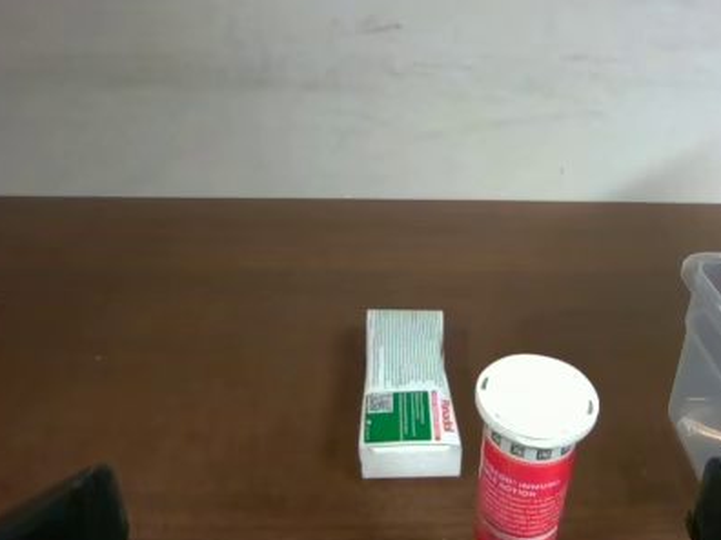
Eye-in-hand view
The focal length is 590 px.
gap between jaw tips and the white cap? Answer in a sentence. -> The distance from the fingertips to the white cap is 8 cm.
